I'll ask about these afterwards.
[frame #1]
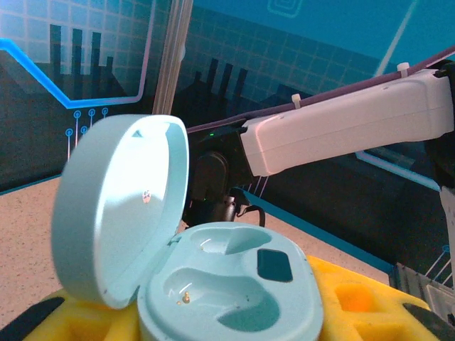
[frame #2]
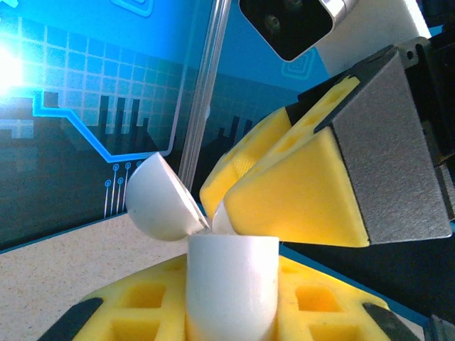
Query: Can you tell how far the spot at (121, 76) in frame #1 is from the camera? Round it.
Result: About 26 inches.
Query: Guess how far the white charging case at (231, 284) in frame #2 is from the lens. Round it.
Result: About 2 inches.
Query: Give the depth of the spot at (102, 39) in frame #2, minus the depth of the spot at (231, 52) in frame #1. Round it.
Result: -6 inches.
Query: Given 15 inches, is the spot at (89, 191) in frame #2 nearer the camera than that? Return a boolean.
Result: False
